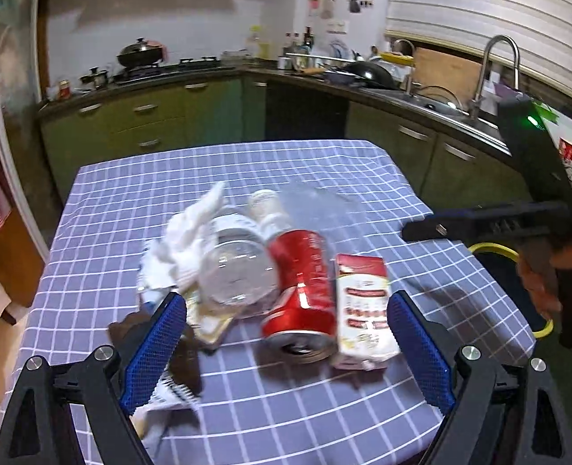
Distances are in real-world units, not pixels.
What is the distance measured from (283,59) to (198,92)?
0.581 m

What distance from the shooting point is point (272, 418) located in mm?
177

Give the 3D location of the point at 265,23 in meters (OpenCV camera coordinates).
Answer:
(-0.162, -1.702, 1.757)

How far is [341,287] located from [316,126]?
1110 millimetres

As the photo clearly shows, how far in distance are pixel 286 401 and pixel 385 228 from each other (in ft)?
0.909

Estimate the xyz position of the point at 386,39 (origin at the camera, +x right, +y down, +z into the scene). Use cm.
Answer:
(62.4, -117.3, 128.7)

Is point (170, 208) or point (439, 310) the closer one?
point (439, 310)

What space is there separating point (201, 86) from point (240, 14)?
93.5 centimetres

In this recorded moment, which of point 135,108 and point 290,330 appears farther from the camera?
point 135,108

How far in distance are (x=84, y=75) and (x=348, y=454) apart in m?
1.858

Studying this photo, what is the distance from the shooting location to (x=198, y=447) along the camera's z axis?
149mm

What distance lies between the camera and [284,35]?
5.455 ft

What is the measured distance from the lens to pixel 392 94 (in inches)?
40.40

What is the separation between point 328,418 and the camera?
0.178 metres

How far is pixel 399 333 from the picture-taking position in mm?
96

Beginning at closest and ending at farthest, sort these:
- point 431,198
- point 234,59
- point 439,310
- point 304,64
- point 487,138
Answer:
point 439,310, point 487,138, point 431,198, point 304,64, point 234,59

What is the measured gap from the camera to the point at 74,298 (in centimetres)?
23.6

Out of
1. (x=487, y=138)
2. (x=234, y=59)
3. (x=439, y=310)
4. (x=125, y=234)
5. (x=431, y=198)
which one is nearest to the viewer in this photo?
(x=439, y=310)

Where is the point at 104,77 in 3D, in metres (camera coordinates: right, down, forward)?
(-1.083, -0.916, 1.177)

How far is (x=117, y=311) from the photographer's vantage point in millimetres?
236

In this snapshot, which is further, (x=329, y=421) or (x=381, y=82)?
(x=381, y=82)

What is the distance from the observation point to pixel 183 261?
0.820ft

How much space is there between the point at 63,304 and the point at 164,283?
0.142 metres
